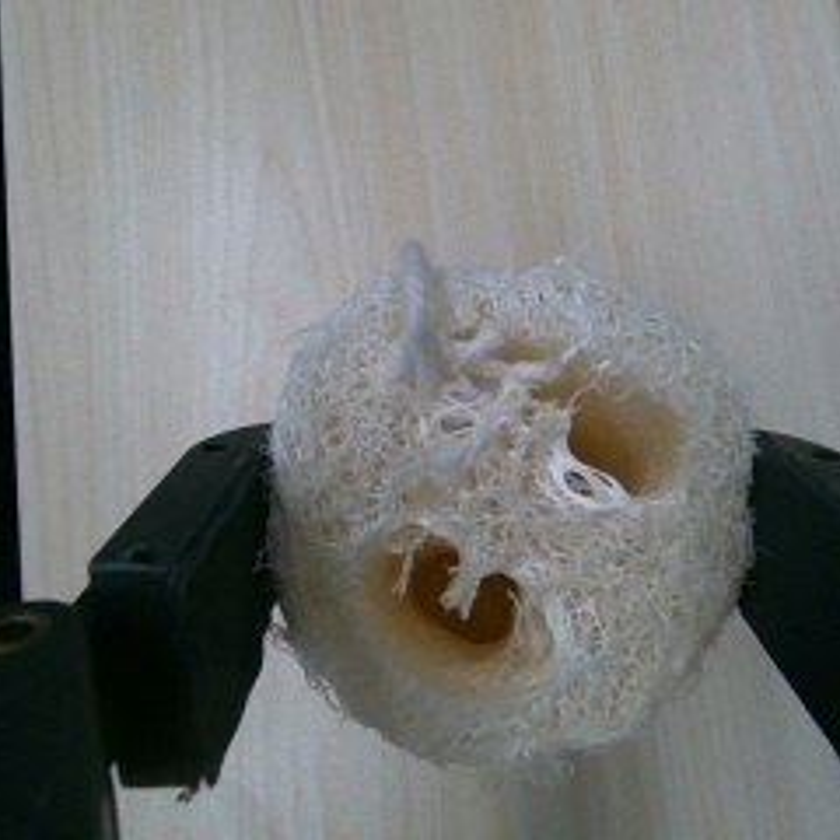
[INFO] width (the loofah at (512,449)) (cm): 5
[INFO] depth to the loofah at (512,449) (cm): 8
